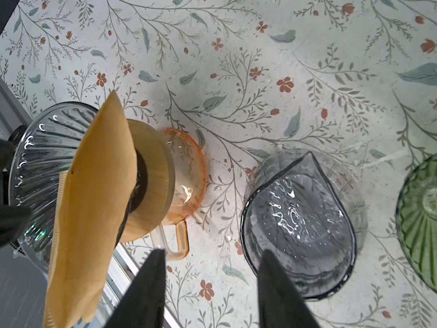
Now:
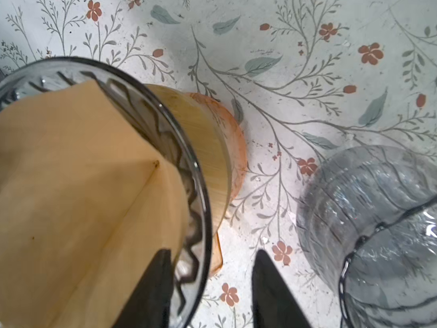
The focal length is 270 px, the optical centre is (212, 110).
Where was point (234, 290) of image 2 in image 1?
[210, 285]
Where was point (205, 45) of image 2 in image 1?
[175, 93]
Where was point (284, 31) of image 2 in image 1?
[226, 77]
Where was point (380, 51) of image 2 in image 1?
[291, 82]
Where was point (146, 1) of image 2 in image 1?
[135, 69]
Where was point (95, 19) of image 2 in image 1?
[102, 85]
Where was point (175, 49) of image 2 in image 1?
[155, 99]
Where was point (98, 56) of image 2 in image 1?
hidden
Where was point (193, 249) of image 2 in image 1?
moved
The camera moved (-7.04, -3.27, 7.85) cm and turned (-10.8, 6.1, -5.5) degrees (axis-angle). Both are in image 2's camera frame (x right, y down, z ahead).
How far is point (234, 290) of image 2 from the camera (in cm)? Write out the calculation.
In image 1: (210, 285)
Lens distortion: small, but non-square pixels can throw off triangulation
Estimated depth ≈ 24.5 cm
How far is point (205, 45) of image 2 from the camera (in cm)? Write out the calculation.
In image 1: (175, 93)
Lens distortion: small
With the camera's turn undone = (175, 93) rotated by (10.8, -6.1, 5.5) degrees = (148, 35)
Disparity in x = 148 − 205 = -57 px
Pixels from centre = 148 − 212 = -64 px
Depth = (focal length × move right − pixels from centre × move ahead) ÷ disparity = (270 × (-7.04) − (-64) × 7.85) ÷ (-57) = (-1900.8 − (-502.4)) ÷ (-57) = -1398.4 ÷ (-57) = 24.5 cm
